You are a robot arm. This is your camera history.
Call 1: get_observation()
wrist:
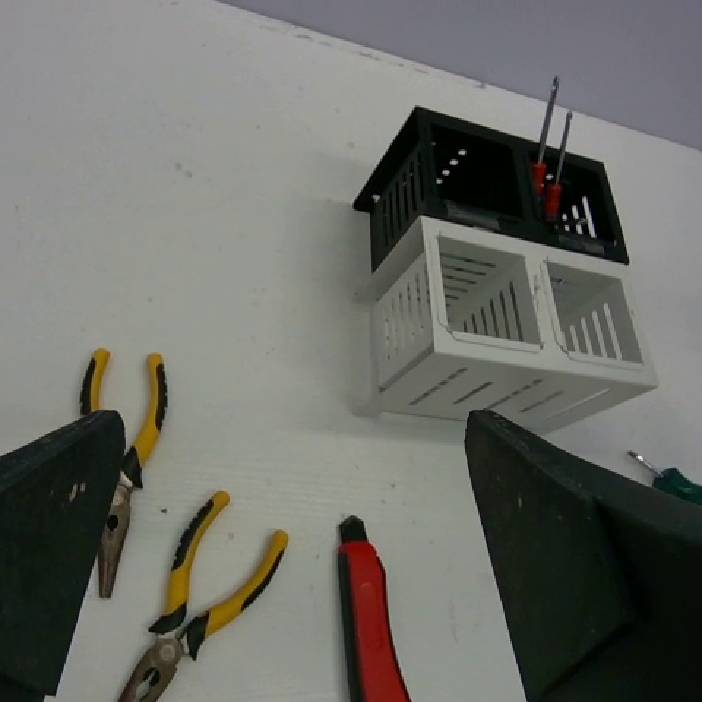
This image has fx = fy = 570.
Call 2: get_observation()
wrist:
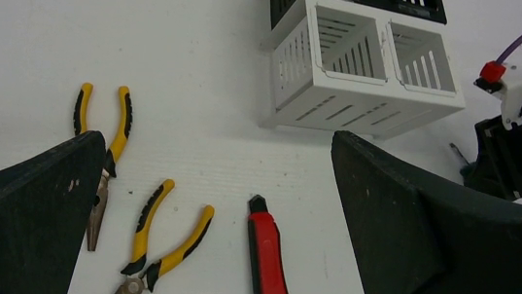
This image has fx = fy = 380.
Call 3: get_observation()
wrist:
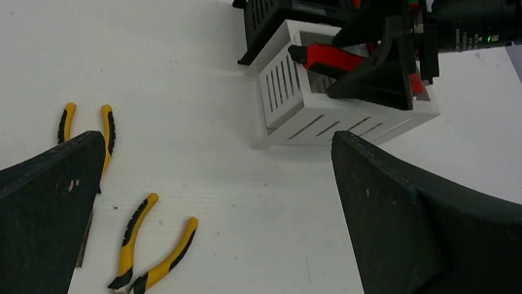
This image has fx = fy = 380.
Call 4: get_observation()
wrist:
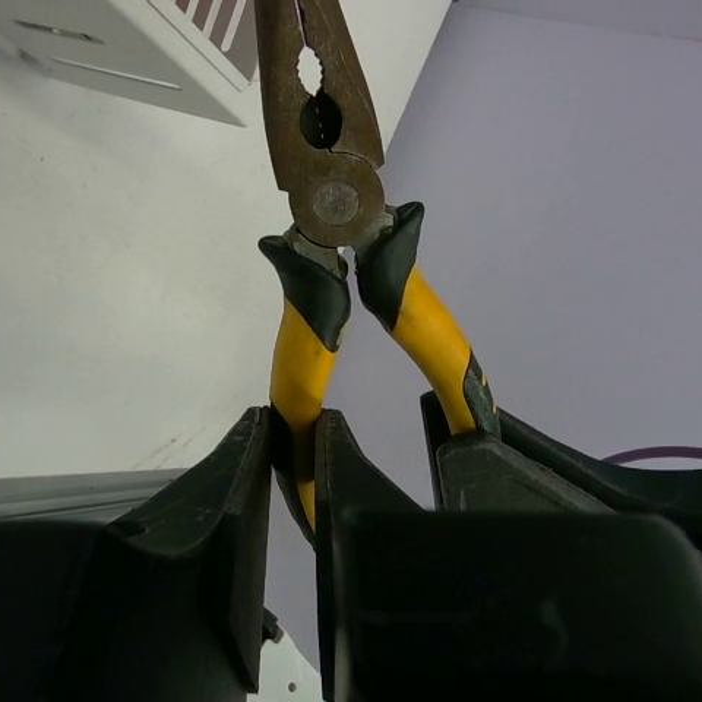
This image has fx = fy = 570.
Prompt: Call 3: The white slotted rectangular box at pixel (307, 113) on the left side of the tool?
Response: no

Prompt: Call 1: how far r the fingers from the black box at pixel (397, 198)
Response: approx 367 millimeters

